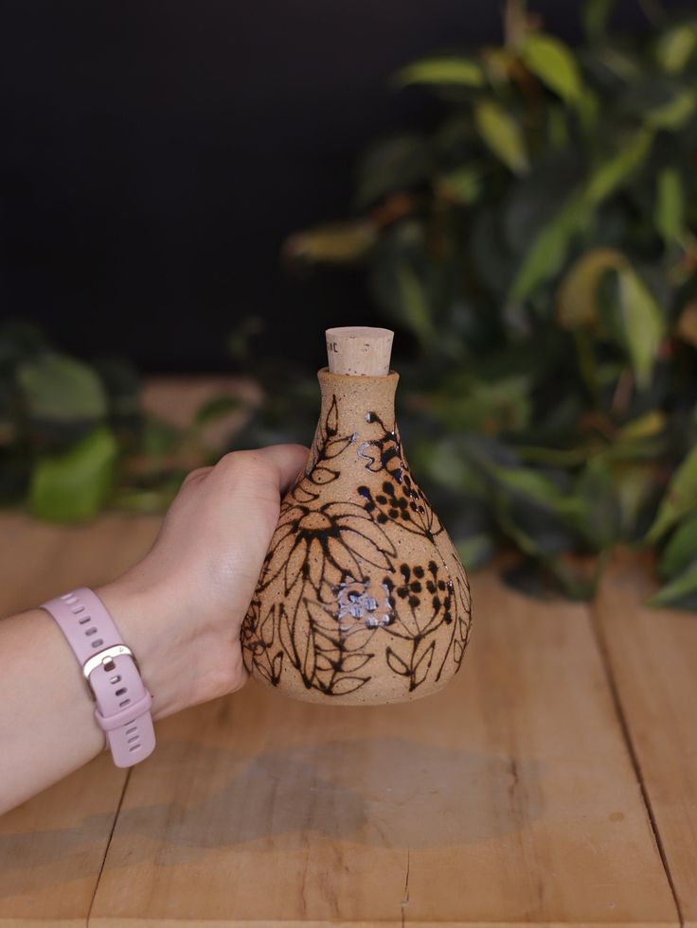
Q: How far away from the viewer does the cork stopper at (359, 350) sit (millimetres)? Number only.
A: 619
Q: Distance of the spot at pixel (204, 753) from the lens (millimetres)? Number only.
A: 713
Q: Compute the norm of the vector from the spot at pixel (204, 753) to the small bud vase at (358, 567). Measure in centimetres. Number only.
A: 14.3
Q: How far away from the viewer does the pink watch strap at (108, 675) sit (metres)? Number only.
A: 0.614
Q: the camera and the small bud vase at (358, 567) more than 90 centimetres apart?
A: No
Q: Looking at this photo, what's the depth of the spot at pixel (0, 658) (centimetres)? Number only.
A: 60.4
